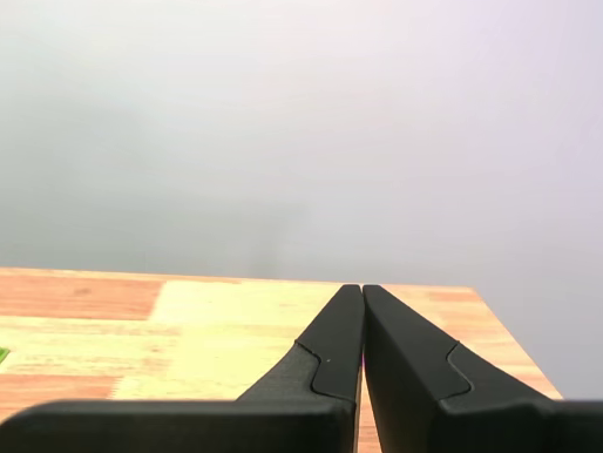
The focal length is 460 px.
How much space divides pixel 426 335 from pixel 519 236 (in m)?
1.153

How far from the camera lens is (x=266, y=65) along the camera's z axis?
944 millimetres

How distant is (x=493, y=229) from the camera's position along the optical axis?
110.1cm

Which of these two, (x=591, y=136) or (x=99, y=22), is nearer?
(x=99, y=22)

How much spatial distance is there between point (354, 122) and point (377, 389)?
37.30 inches

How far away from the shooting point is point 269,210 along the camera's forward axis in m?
1.059

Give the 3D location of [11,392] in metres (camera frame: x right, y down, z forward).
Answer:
(-0.211, 0.121, 0.347)

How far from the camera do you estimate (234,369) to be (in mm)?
390

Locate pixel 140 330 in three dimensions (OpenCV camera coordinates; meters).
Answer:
(-0.146, 0.094, 0.429)

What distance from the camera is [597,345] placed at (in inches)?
48.70

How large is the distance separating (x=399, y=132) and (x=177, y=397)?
0.797 meters

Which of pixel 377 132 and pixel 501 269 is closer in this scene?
pixel 377 132

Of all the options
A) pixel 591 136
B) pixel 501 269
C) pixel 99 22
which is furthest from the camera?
pixel 501 269

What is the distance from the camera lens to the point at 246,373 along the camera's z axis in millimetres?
386

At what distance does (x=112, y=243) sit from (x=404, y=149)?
688mm

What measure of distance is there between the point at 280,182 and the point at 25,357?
2.319 feet

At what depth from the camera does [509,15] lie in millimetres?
930

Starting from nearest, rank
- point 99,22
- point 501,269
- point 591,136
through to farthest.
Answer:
point 99,22 < point 591,136 < point 501,269

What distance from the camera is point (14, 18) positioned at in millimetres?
885

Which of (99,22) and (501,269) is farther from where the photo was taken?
(501,269)

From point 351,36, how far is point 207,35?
0.288 m

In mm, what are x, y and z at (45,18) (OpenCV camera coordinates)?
(-484, -394, 888)

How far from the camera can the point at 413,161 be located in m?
1.033
